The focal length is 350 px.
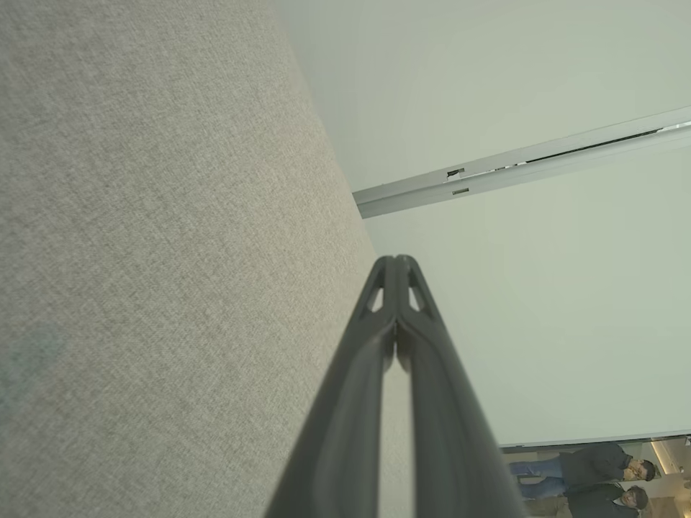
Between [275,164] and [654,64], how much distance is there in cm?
63.6

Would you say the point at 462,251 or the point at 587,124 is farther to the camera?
the point at 462,251

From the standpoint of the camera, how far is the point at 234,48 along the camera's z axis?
0.257 m

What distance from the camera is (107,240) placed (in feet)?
0.514

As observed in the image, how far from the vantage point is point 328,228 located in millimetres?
339

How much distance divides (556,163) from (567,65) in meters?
0.172

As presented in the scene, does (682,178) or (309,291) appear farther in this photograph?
(682,178)

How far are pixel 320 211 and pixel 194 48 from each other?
0.156 metres

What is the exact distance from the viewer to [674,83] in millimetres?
490

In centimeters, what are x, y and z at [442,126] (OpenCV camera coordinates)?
(18.5, -25.4, 64.3)

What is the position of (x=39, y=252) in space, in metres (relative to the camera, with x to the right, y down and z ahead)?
(-0.111, -0.003, 0.135)

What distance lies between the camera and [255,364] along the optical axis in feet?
0.724

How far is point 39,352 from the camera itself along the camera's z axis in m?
0.131

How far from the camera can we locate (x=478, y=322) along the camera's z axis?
87.8 centimetres

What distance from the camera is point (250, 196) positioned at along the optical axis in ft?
0.791

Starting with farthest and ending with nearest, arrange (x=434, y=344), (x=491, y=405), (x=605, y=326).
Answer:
(x=491, y=405) > (x=605, y=326) > (x=434, y=344)

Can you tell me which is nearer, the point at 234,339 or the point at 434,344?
the point at 434,344

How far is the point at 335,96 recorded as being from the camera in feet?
2.190

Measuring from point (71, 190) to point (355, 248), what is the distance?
0.276 metres

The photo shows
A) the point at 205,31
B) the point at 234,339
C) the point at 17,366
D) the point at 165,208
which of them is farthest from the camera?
the point at 205,31

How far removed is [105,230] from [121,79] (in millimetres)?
76

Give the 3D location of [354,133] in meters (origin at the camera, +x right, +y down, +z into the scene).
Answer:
(0.019, -0.255, 0.698)
